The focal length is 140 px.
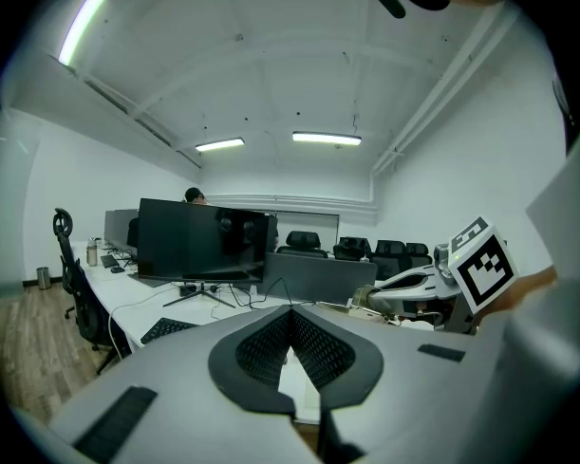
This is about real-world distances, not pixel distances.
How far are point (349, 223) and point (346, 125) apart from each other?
7.457 feet

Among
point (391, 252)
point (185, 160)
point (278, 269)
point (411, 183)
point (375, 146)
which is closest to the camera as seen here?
point (278, 269)

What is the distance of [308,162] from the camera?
3.443 meters

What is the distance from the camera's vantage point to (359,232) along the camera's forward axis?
352.8cm

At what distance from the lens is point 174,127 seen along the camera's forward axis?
235.0cm

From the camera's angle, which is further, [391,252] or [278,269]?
[391,252]

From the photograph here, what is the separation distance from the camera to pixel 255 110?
2198 millimetres

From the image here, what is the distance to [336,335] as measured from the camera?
6.5 cm

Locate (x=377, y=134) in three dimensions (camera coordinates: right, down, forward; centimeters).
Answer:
(175.0, -196.9, 231.7)

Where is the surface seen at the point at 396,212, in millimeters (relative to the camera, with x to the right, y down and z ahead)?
(2193, -421, 2574)

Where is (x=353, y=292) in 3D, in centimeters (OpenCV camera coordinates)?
(34.0, 32.3, 69.5)

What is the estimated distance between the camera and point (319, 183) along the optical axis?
11.200 ft

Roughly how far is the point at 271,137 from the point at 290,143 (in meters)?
0.470

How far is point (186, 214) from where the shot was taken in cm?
54.4

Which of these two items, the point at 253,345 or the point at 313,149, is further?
the point at 313,149

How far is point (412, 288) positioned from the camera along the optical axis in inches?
5.82

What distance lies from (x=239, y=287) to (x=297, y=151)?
3499 millimetres

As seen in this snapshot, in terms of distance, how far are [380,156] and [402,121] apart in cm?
110.4

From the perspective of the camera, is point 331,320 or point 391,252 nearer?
point 331,320

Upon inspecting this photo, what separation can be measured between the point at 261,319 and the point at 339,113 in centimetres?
312.9

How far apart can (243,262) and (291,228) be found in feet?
10.640

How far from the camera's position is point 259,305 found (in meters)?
0.659

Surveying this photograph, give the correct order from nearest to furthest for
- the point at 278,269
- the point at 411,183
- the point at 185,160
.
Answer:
the point at 278,269, the point at 411,183, the point at 185,160
